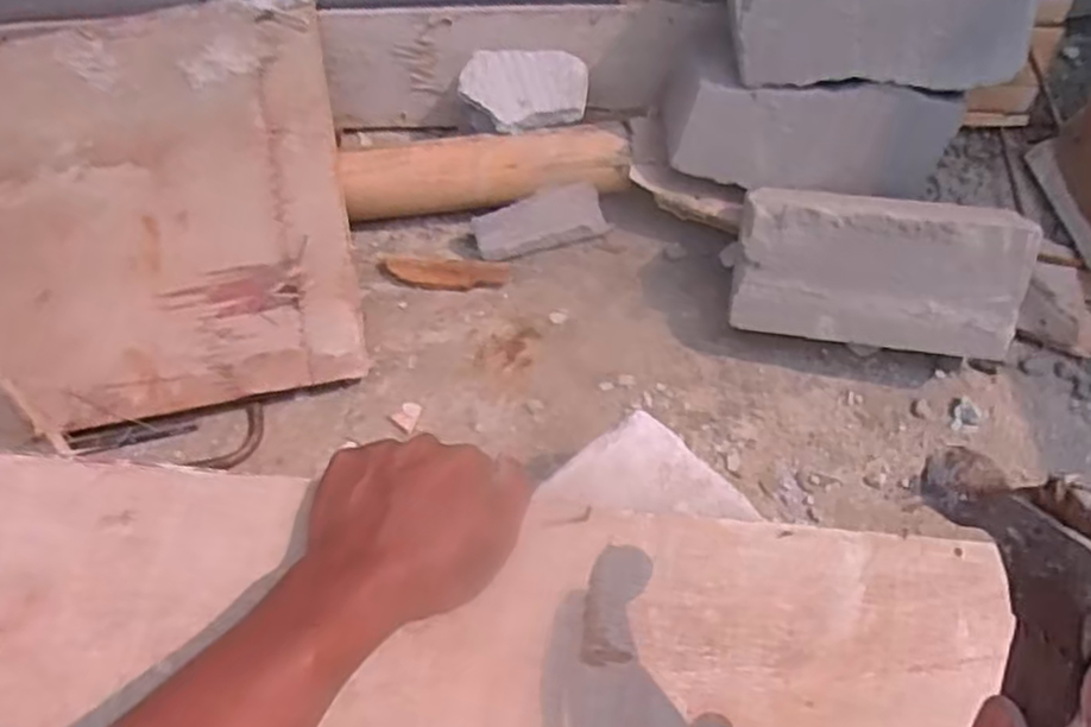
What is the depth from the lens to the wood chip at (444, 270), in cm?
68.8
